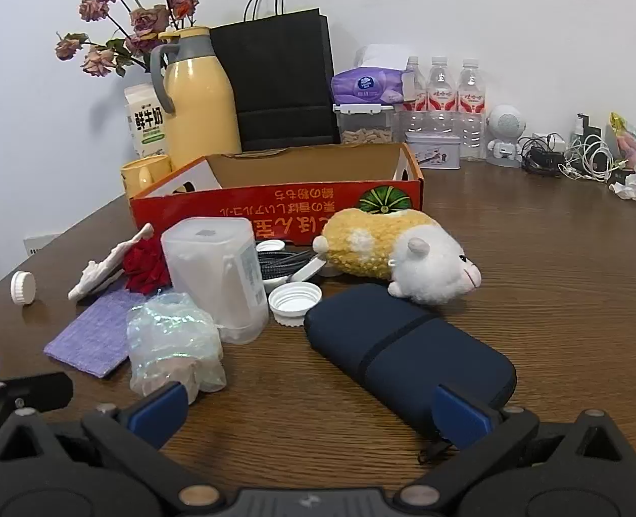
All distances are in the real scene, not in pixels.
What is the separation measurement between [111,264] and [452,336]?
0.291 metres

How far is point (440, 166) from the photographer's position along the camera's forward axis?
2.218 ft

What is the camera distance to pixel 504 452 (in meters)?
0.064

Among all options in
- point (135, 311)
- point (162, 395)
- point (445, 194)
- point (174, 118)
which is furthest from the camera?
point (174, 118)

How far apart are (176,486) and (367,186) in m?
0.330

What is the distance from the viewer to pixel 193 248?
0.771 feet

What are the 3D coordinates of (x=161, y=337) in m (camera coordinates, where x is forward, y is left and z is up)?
(0.192, 0.086, -0.042)

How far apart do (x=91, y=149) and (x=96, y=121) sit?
0.295 ft

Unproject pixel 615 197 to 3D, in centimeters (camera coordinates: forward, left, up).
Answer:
(53.2, -55.0, 13.1)

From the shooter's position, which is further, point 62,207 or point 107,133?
point 62,207

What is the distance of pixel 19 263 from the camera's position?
1.200 m

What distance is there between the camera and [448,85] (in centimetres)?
70.4

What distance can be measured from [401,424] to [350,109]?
23.29 inches

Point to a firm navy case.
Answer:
(406, 351)

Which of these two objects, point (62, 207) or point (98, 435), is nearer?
point (98, 435)

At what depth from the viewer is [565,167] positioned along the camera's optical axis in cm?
65.6

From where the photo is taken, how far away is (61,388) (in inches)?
5.76

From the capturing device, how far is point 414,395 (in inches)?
7.06
